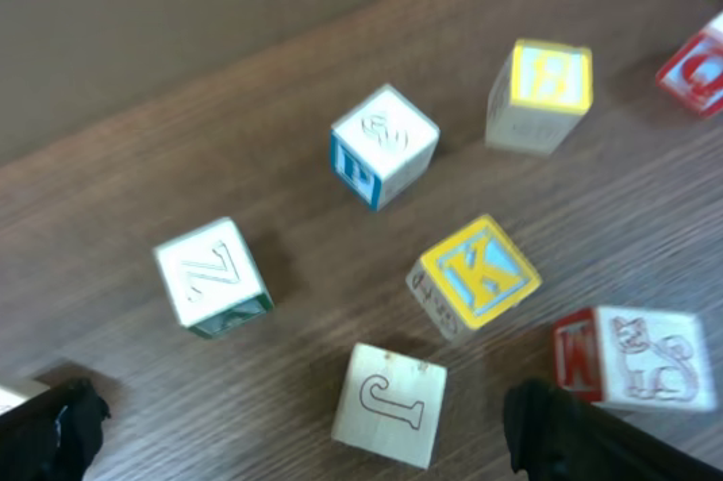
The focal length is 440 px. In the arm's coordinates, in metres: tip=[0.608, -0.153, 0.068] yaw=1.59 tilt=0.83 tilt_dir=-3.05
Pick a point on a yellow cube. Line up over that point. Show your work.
Yellow cube: pixel (473, 277)
Spot straight below the gripper: (322, 406)
Error right in the picture: about 0.053 m
Error up in the picture: about 0.041 m
Picture right, in the arm's axes = (cos(yaw), sin(yaw)) = (cos(1.59), sin(1.59)) = (-0.019, 1.000)
Picture up, in the arm's axes = (-sin(yaw), cos(yaw)) = (-1.000, -0.019)
Move = error right * picture right + error up * picture up = 0.053 * (-0.019, 1.000) + 0.041 * (-1.000, -0.019) = (-0.042, 0.052) m
Target = tip + move = (0.608, -0.153) + (-0.042, 0.052) = (0.566, -0.101) m
Distance to move = sqrt((-0.042)^2 + 0.052^2) = 0.067 m
Lined up already (within 0.02 m)? 0.067 >= 0.02, so no
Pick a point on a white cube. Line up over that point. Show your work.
White cube: pixel (385, 134)
Spot straight below the gripper: (322, 406)
Error right in the picture: about 0.026 m
Error up in the picture: about 0.099 m
Picture right, in the arm's axes = (cos(yaw), sin(yaw)) = (cos(1.59), sin(1.59)) = (-0.019, 1.000)
Picture up, in the arm's axes = (-sin(yaw), cos(yaw)) = (-1.000, -0.019)
Move = error right * picture right + error up * picture up = 0.026 * (-0.019, 1.000) + 0.099 * (-1.000, -0.019) = (-0.099, 0.024) m
Target = tip + move = (0.608, -0.153) + (-0.099, 0.024) = (0.509, -0.129) m
Distance to move = sqrt((-0.099)^2 + 0.024^2) = 0.102 m
Lined up already (within 0.02 m)? 0.102 >= 0.02, so no
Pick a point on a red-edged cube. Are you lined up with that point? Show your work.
Red-edged cube: pixel (702, 74)
Spot straight below the gripper: (322, 406)
Error right in the picture: about 0.164 m
Error up in the picture: about 0.133 m
Picture right, in the arm's axes = (cos(yaw), sin(yaw)) = (cos(1.59), sin(1.59)) = (-0.019, 1.000)
Picture up, in the arm's axes = (-sin(yaw), cos(yaw)) = (-1.000, -0.019)
Move = error right * picture right + error up * picture up = 0.164 * (-0.019, 1.000) + 0.133 * (-1.000, -0.019) = (-0.136, 0.161) m
Target = tip + move = (0.608, -0.153) + (-0.136, 0.161) = (0.472, 0.008) m
Distance to move = sqrt((-0.136)^2 + 0.161^2) = 0.211 m
Lined up (within 0.02 m)? 0.211 >= 0.02, so no
